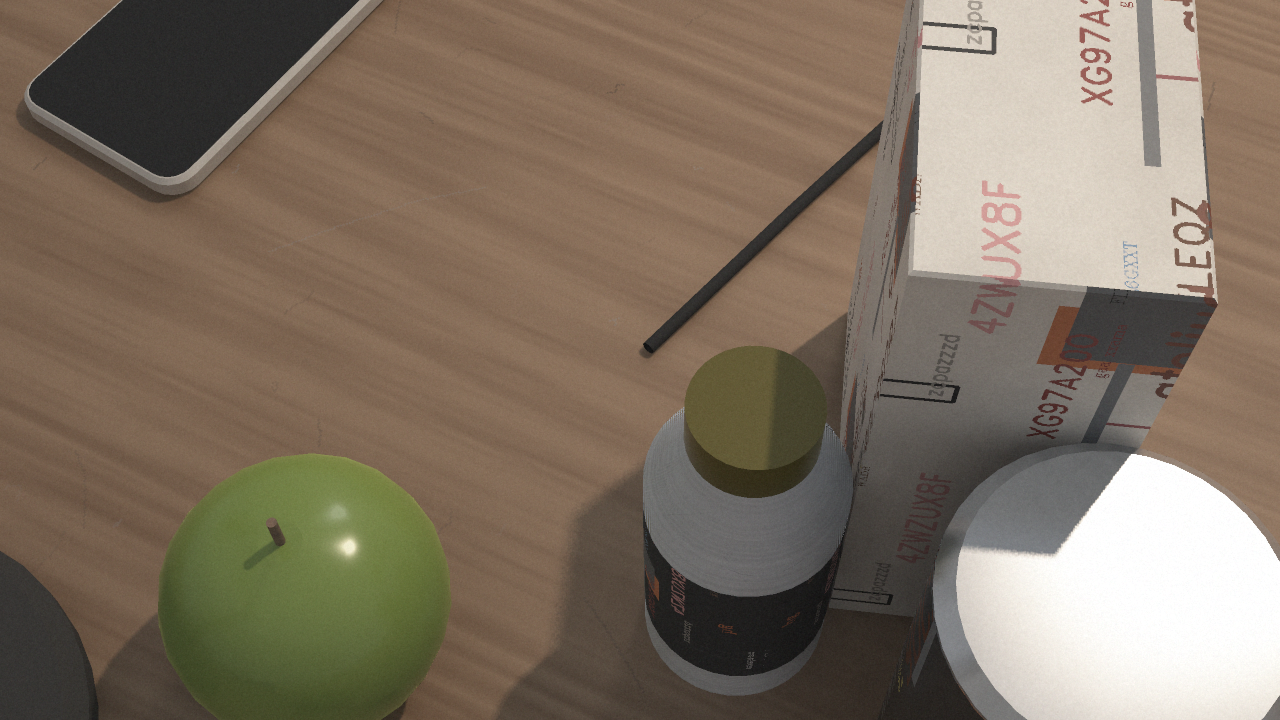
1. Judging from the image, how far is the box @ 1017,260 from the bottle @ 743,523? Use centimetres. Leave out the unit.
8.7
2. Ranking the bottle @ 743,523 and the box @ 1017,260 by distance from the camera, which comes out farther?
bottle
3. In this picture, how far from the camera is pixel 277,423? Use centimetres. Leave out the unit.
46.6
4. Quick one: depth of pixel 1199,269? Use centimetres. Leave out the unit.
29.7
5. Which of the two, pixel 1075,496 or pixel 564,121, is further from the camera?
pixel 564,121
